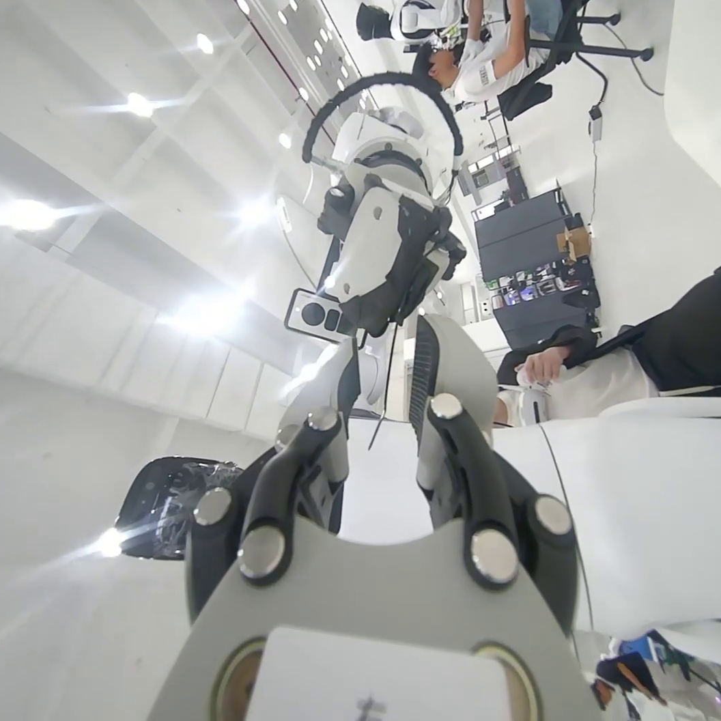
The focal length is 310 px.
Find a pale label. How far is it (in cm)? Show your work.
Location: (366, 683)
Endpoints: (257, 674), (506, 674)
Size in pixels = 506 − 257 = 249 px
True size ≈ 3.7 cm
Distance = focal length × true size / size in pixels = 310 × 3.7 / 249 = 4.6 cm
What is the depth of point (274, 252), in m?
5.093
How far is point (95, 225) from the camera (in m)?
3.885
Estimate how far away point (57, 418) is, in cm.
379.1
